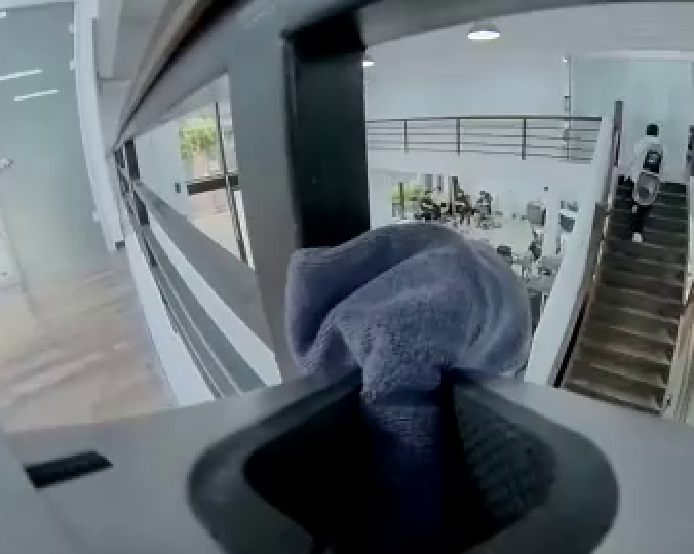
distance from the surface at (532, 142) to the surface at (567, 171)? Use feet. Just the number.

3.2

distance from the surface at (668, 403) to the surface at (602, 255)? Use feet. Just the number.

7.2

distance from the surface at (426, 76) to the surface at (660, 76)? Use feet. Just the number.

17.7

